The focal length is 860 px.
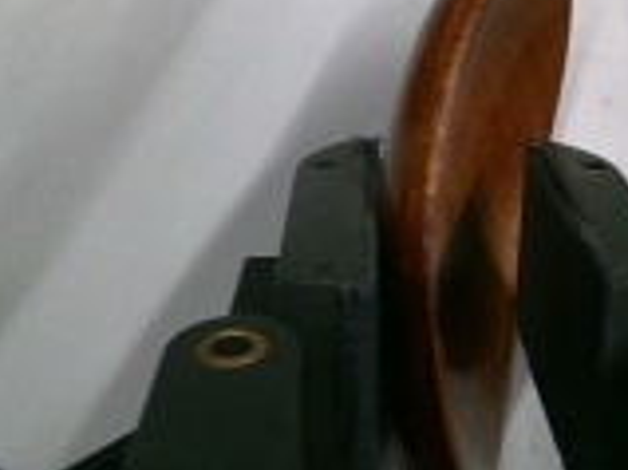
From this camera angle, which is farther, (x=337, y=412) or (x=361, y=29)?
(x=361, y=29)

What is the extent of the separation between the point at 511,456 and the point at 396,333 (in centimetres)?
3.2

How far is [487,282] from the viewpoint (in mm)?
87

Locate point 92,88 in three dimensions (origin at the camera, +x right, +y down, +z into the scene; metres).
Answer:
(-0.031, -0.021, 0.121)

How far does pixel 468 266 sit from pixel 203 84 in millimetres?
55

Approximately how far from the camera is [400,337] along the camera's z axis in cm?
7.9

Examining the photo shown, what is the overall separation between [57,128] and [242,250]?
31 mm

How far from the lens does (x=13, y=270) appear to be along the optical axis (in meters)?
0.113

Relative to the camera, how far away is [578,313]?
0.242ft

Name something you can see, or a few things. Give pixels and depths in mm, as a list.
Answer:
- brown wooden spoon [479, 175]: 85 mm

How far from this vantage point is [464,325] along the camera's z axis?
3.25 inches

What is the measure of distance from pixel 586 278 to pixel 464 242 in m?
0.014

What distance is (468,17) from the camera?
83 mm

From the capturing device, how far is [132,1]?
4.95 inches

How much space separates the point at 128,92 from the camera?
4.77 inches

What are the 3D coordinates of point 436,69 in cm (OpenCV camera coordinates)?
(1.2, -1.6, 8.1)

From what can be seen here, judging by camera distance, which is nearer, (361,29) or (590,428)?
(590,428)
